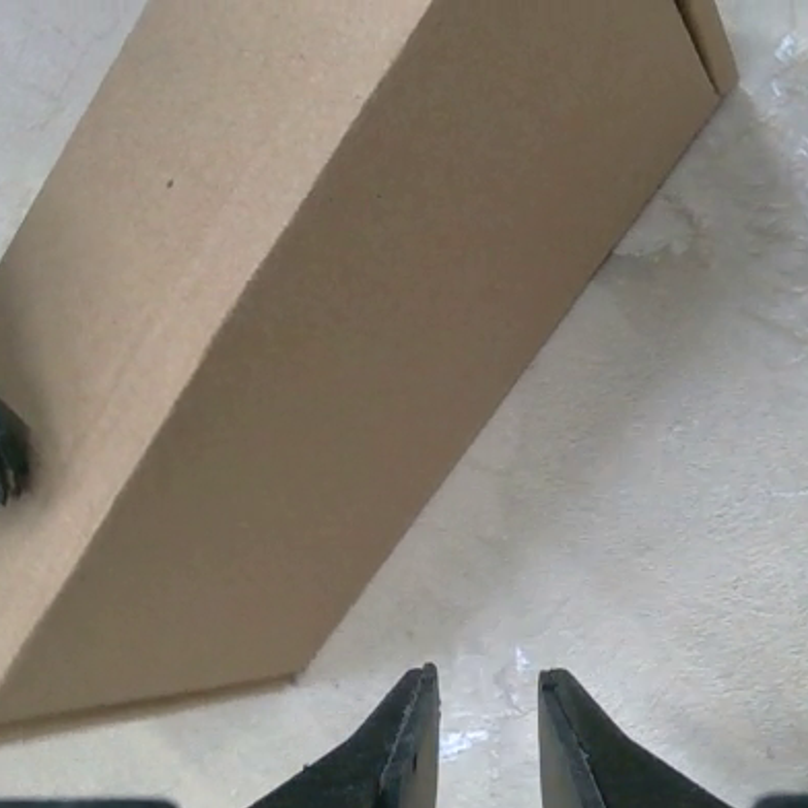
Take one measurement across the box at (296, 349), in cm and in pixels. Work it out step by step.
Physical span: about 10.1 cm
Edge pixels: (53, 172), (453, 464)
Apparent span = sqrt((453 - 53)^2 + (464 - 172)^2) = 495 px
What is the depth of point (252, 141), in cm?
13.3
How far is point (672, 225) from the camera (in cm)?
20.0
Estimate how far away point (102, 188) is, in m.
0.15
